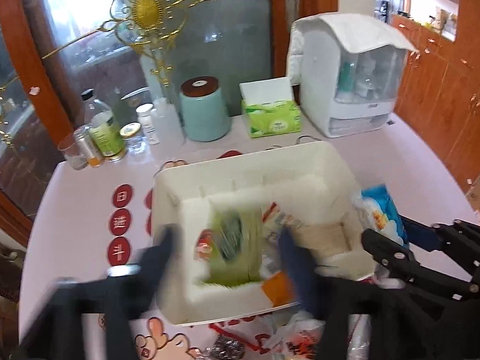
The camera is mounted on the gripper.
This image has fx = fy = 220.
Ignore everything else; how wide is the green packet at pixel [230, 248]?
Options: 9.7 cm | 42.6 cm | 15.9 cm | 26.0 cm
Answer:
9.7 cm
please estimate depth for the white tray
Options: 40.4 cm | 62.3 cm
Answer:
40.4 cm
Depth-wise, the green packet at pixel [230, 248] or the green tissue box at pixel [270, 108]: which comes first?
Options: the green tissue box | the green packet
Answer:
the green packet
